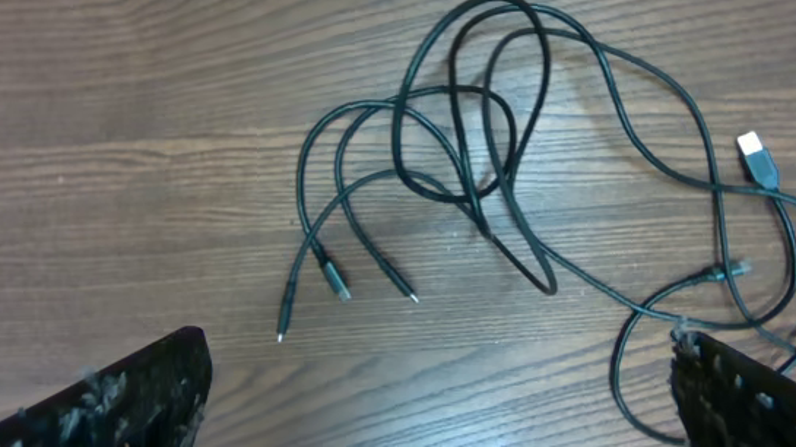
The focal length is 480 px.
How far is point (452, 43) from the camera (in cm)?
33.8
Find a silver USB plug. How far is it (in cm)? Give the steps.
Position in the image: (757, 159)
Endpoints: (744, 135), (772, 190)
Size in pixels = √((772 - 744)² + (190 - 135)²) = 62 px
True size ≈ 4.3 cm
Depth = focal length × true size / size in pixels = 480 × 4.3 / 62 = 33.3 cm
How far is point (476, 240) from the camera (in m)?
0.333
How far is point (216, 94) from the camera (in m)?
0.330
